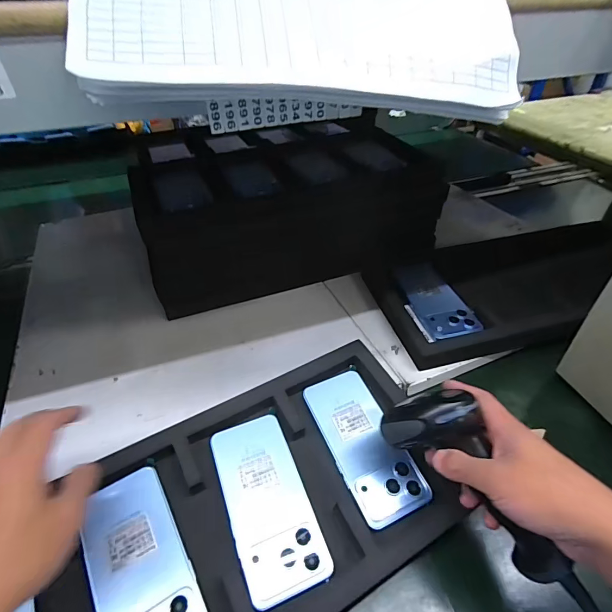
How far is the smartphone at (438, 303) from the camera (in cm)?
58.2
